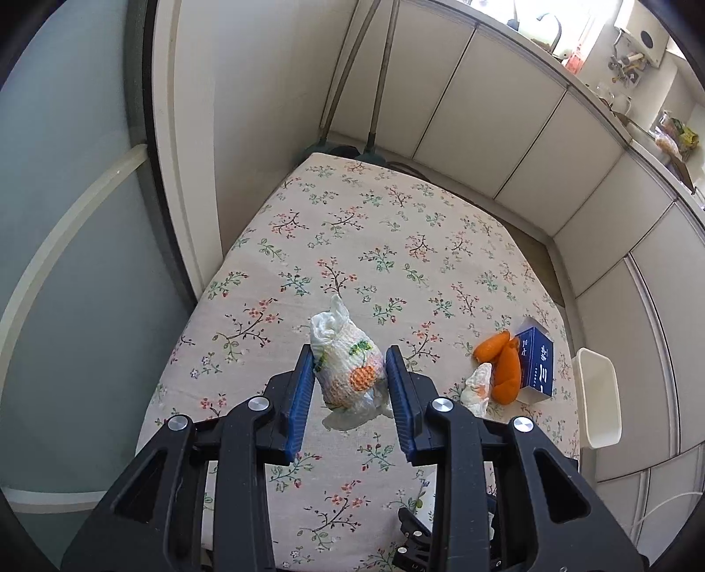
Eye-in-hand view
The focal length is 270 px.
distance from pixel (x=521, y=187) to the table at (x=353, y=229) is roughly 97.9 centimetres
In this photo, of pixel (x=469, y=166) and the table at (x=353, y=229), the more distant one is pixel (x=469, y=166).
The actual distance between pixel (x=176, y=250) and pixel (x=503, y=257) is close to 54.7 centimetres.
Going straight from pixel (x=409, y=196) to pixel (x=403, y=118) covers 62.4 centimetres.
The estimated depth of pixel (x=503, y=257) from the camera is 49.0 centimetres.
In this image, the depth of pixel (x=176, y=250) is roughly 22.2 centimetres.
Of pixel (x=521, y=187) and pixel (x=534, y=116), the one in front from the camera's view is pixel (x=534, y=116).
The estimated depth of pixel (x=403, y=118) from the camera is 87.6 centimetres.
